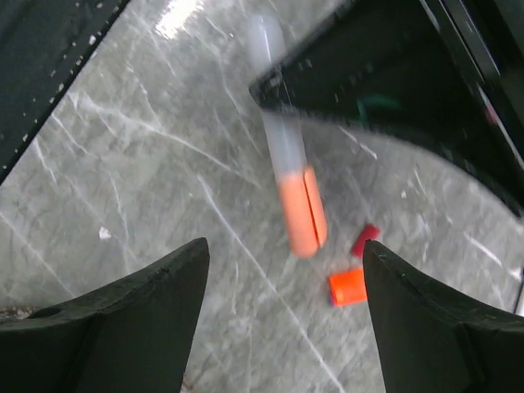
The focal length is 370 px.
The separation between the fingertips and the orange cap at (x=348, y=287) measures 18 cm.
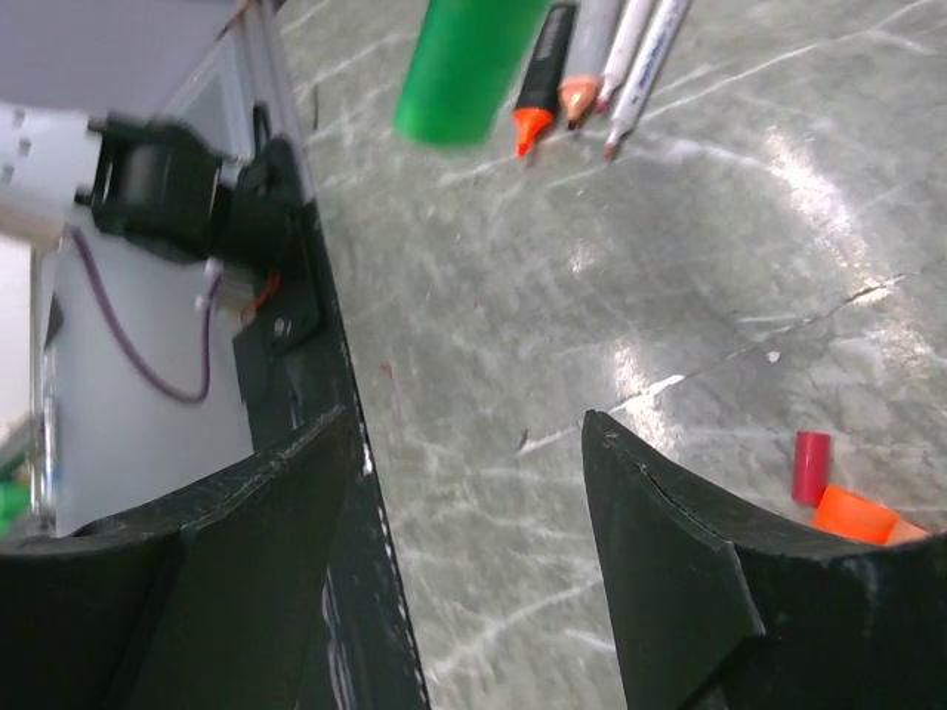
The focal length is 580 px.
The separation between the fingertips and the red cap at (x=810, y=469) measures 17 cm.
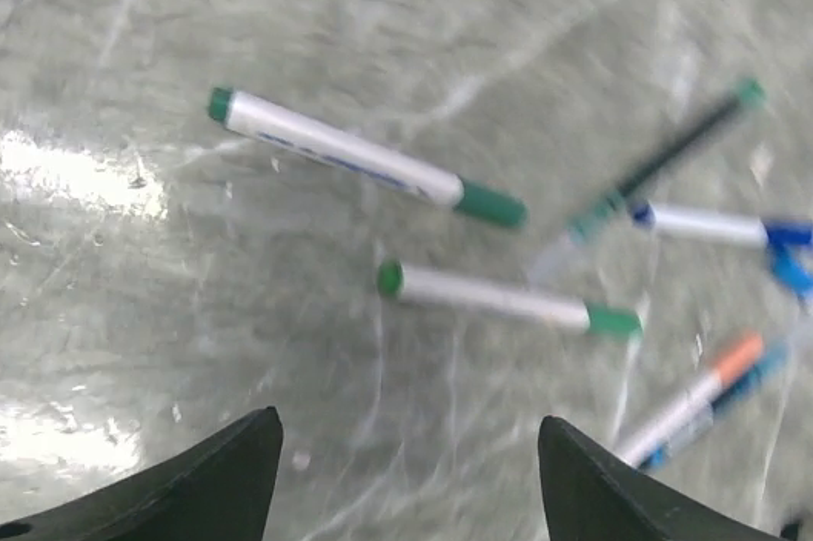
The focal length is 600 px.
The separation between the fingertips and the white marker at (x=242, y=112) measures 13 cm.
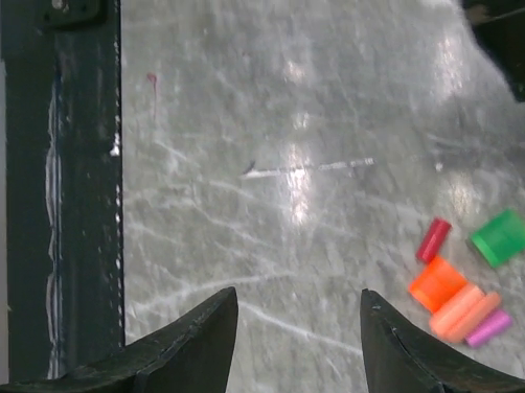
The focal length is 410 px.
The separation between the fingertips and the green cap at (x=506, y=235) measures 17 cm.
